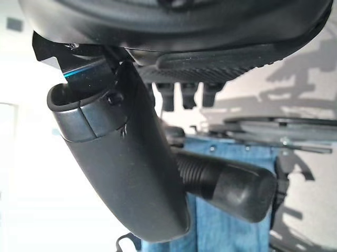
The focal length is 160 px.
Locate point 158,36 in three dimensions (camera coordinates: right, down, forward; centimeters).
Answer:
(-0.3, -3.0, 5.1)

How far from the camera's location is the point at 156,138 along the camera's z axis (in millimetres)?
75

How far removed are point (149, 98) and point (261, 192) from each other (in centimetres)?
7.9

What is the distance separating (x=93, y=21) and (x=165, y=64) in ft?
0.106

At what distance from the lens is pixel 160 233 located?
9.0cm

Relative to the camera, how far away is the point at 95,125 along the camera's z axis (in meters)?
0.061

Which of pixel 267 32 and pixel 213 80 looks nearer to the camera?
pixel 267 32

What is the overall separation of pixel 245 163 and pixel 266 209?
3.7 centimetres

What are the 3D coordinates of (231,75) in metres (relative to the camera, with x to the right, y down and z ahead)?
(0.033, -0.029, 0.082)

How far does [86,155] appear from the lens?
0.067 meters

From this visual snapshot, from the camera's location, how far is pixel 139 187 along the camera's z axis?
7.6 cm

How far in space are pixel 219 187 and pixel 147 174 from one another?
44mm

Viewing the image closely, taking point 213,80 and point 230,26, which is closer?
point 230,26

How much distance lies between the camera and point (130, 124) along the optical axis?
65mm

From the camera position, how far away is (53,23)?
1.91 inches

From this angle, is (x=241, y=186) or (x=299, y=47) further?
(x=241, y=186)

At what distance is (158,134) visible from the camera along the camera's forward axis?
0.077 metres

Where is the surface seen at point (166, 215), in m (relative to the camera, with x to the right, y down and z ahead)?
(-0.001, 0.045, 0.085)

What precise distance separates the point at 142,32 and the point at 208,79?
50 mm

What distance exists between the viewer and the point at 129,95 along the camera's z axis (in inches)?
2.57
